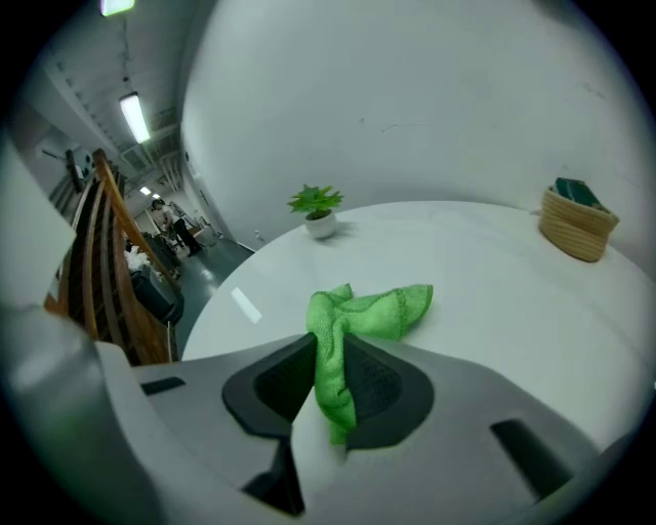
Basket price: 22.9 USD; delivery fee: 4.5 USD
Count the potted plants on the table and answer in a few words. one potted plant
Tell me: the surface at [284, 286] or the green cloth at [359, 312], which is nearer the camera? green cloth at [359, 312]
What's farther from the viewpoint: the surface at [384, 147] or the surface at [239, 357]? surface at [384, 147]
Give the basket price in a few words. 22.9 USD
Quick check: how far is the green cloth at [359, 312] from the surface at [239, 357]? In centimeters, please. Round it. 9
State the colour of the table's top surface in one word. white
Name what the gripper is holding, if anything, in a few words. a green cloth
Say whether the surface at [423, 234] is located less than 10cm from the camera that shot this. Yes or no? no
